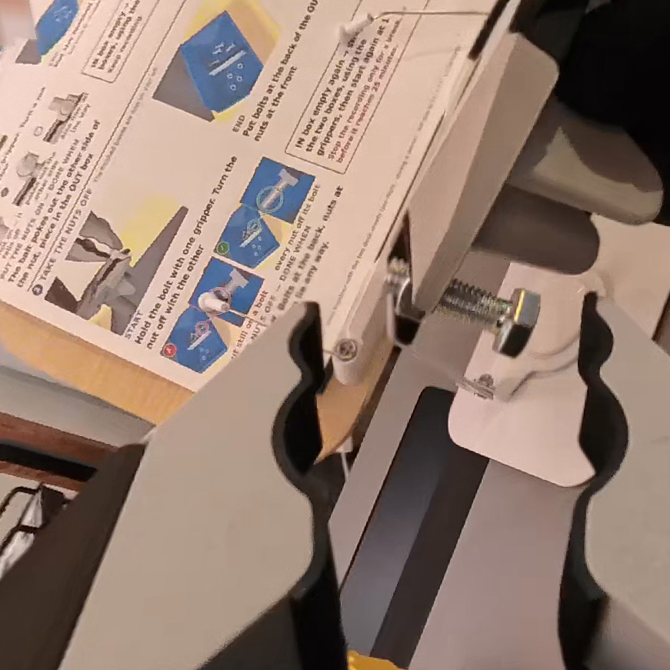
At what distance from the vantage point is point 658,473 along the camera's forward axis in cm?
7.7

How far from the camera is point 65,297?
0.389m

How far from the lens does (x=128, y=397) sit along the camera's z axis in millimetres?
367

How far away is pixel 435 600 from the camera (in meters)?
0.435

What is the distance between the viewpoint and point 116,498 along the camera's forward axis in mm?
87

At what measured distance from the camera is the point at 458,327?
0.556 meters

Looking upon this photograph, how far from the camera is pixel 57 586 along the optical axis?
0.076 meters
